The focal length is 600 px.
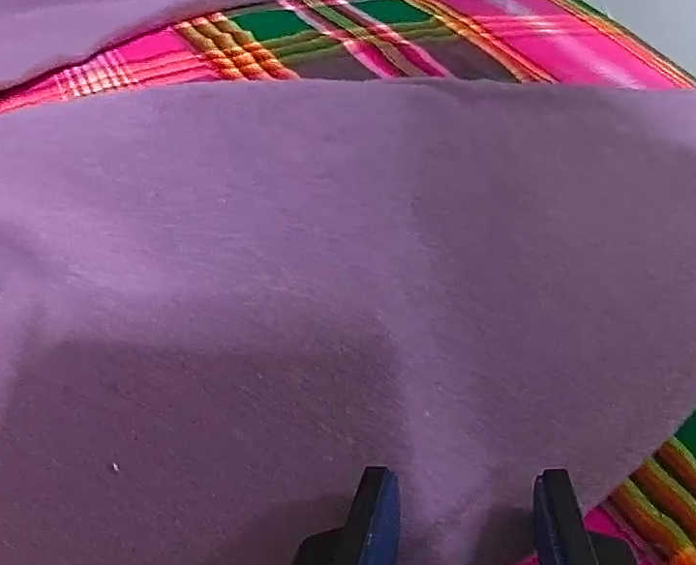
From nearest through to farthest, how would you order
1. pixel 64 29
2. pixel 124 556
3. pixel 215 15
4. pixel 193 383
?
pixel 124 556, pixel 193 383, pixel 64 29, pixel 215 15

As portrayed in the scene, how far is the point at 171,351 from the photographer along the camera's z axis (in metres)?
0.142

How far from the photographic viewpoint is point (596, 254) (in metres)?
0.183

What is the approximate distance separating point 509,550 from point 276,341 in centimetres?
7.4

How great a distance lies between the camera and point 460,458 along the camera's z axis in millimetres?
132

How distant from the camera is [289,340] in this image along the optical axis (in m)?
0.148

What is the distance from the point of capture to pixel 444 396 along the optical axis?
0.142 meters

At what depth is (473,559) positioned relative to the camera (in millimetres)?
118

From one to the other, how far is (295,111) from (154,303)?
92 mm

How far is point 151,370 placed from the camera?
0.454 feet

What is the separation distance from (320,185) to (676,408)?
12.7cm

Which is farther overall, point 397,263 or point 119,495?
point 397,263

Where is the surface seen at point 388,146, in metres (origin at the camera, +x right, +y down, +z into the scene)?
(0.013, -0.047, 0.204)

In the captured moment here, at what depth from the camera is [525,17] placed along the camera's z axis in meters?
0.366

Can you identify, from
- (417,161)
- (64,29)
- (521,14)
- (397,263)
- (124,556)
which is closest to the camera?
(124,556)

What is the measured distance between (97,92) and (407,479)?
0.200 metres

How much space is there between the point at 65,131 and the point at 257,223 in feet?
0.273

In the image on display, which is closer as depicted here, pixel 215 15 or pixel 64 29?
pixel 64 29

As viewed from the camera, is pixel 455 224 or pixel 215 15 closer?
pixel 455 224

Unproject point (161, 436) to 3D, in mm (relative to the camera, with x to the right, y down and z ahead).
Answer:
(-43, 33, 128)

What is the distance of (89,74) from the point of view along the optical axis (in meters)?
0.238

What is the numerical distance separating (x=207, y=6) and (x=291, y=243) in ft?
0.626

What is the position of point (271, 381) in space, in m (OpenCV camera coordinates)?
(-0.018, 0.023, 0.140)
